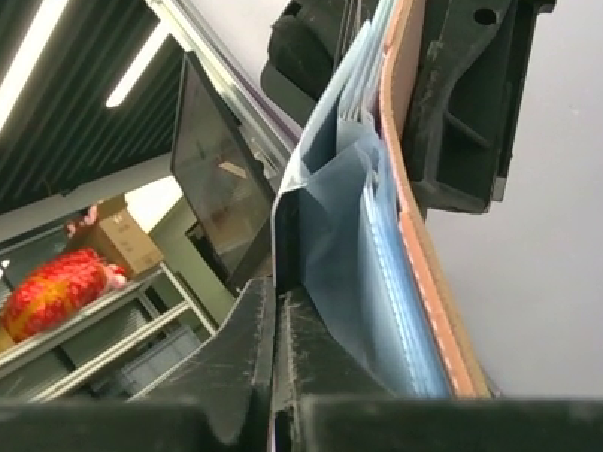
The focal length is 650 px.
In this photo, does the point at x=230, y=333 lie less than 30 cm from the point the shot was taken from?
Yes
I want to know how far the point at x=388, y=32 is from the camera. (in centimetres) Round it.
18
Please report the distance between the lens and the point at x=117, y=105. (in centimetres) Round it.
407
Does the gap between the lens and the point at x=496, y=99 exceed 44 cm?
No
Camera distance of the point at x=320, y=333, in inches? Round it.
4
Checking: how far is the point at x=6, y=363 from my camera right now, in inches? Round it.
141
